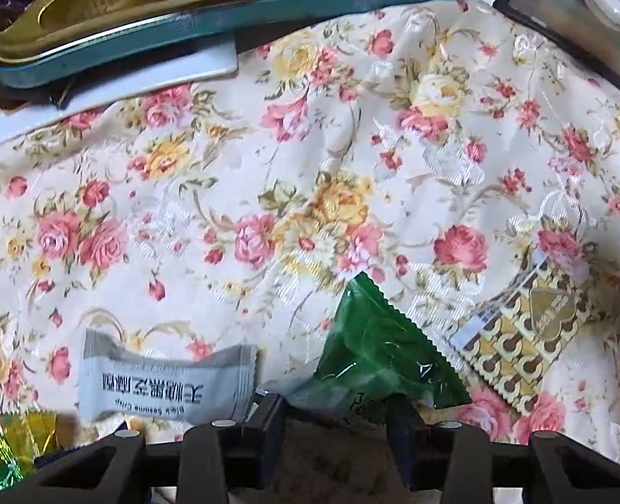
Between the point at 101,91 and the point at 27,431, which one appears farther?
the point at 101,91

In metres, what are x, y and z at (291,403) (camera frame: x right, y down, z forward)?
(-0.006, 0.049, 0.138)

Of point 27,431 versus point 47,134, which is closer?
point 27,431

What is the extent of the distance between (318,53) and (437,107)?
0.222ft

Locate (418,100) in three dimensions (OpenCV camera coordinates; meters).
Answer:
(0.055, -0.081, 0.218)

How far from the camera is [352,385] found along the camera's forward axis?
0.135 m

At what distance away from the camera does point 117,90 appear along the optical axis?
0.212 metres

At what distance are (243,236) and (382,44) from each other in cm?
12.1

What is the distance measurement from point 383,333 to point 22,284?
18.2 centimetres

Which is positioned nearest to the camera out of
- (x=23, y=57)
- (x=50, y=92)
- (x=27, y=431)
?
(x=27, y=431)

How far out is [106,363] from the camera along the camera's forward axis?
0.536 ft

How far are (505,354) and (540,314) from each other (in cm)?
2.5

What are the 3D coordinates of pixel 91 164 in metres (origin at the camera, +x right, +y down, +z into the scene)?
(-0.118, -0.049, 0.217)

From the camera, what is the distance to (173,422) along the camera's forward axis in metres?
0.175

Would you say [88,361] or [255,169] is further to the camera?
[255,169]

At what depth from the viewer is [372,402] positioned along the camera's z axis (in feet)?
0.442

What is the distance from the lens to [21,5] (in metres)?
0.174

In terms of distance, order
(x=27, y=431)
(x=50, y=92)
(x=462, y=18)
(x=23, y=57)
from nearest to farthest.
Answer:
(x=27, y=431), (x=23, y=57), (x=50, y=92), (x=462, y=18)

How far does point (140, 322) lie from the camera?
0.618 feet

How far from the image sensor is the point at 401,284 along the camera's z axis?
19.0 cm

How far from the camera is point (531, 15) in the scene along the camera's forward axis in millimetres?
248

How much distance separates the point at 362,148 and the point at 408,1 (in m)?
0.098

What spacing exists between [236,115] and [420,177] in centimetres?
9.8
